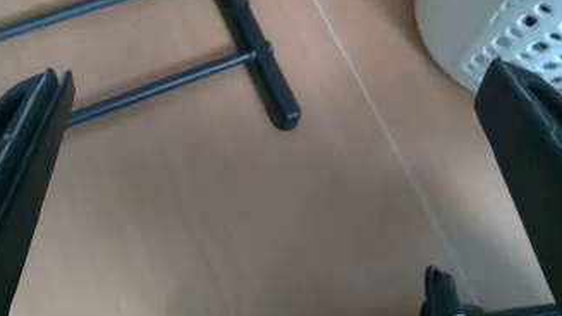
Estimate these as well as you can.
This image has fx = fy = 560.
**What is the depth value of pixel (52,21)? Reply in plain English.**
80.8 cm.

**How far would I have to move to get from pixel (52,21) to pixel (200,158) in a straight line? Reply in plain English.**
Around 30.6 cm, point to point.

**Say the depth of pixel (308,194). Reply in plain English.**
It's 82.8 cm away.

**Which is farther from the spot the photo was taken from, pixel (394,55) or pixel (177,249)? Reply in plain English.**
Pixel (394,55) sits farther back.

